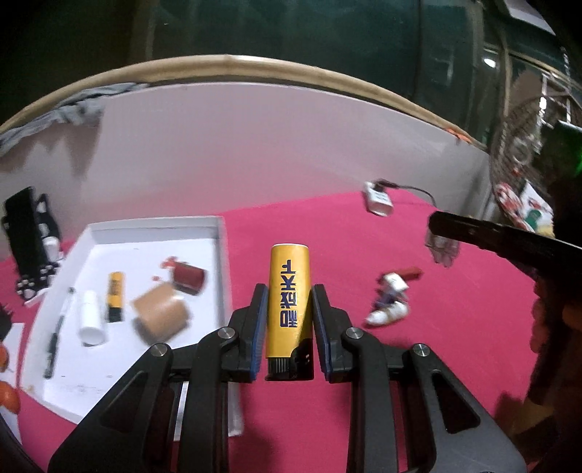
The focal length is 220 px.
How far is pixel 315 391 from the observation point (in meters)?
0.179

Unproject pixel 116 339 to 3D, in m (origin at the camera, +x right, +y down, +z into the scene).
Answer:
(-0.195, 0.114, 0.180)

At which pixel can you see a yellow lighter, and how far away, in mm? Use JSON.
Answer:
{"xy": [288, 302], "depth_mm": 113}

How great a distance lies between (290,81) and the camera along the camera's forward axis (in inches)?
15.06

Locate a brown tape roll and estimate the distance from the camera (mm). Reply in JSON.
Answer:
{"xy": [162, 316], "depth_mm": 183}

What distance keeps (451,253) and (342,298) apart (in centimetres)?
16.1

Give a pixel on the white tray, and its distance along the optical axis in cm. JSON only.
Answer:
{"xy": [152, 225], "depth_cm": 31.8}

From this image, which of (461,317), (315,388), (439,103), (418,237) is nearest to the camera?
(315,388)

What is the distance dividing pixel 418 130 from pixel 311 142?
1.411 ft

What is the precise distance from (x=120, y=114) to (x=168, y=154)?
0.118 metres

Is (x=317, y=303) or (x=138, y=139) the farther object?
(x=138, y=139)

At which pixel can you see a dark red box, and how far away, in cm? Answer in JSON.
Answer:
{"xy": [187, 278], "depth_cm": 25.0}

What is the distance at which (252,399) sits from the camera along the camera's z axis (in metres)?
0.167

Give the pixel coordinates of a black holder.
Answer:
(31, 240)

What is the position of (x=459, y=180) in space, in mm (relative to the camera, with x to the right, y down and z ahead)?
(958, -325, 949)

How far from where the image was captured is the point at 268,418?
0.153 metres

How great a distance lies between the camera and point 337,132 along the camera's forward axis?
0.456 meters

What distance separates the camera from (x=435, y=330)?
9.35 inches

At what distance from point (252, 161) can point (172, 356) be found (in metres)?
0.390

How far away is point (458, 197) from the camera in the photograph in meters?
1.054

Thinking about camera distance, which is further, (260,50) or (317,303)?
(260,50)

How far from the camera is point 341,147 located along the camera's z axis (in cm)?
48.3

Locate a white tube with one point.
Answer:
[91,322]
